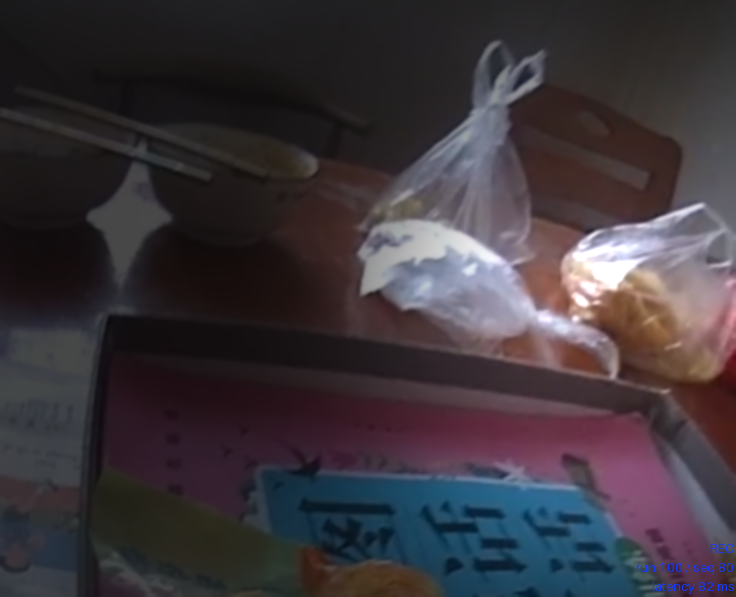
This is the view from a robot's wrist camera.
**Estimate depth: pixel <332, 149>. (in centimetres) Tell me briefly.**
Looks like 127.1 centimeters.

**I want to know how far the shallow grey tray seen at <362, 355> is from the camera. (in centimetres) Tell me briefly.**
That's 31.1 centimeters.

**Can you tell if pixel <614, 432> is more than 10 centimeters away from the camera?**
Yes

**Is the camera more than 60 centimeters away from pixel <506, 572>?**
No

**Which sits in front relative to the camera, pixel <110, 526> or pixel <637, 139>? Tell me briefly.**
Pixel <110, 526>, by the look of it.

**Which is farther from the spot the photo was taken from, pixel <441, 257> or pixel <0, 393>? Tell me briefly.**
Pixel <441, 257>, by depth.

